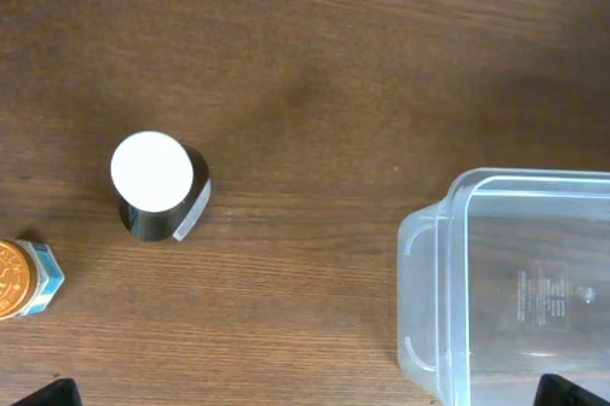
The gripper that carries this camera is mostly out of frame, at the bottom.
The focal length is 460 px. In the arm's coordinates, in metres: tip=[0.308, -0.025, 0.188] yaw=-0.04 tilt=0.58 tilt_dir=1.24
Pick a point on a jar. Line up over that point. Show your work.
Jar: pixel (2, 281)
Going straight down, the gripper lands at: (250, 322)
Gap right in the picture ≈ -0.122 m
Gap up in the picture ≈ 0.024 m
Picture right, in the arm's axes = (cos(yaw), sin(yaw)) = (cos(-0.04), sin(-0.04)) = (0.999, -0.040)
Picture up, in the arm's axes = (-sin(yaw), cos(yaw)) = (0.040, 0.999)
Move = gap right · picture right + gap up · picture up = -0.122 · (0.999, -0.040) + 0.024 · (0.040, 0.999) = (-0.121, 0.029) m
New position = tip + move = (0.308, -0.025) + (-0.121, 0.029) = (0.187, 0.004) m
Distance to move = √((-0.121)² + 0.029²) = 0.124 m
Lined up already (within 0.02 m)? 0.124 ≥ 0.02, so no
